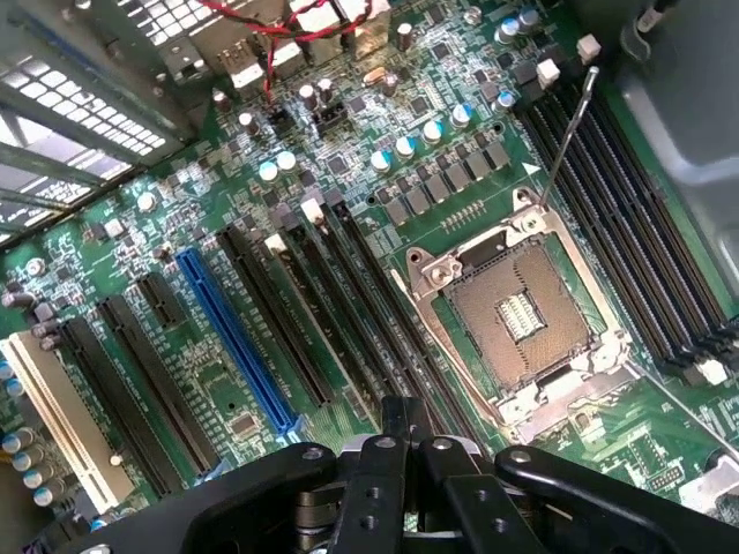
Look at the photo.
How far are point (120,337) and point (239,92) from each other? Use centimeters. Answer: roughly 11.8 centimetres
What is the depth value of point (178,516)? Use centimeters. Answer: roughly 7.9 centimetres
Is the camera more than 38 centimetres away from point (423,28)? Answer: no
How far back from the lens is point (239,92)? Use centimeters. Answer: roughly 19.3 centimetres
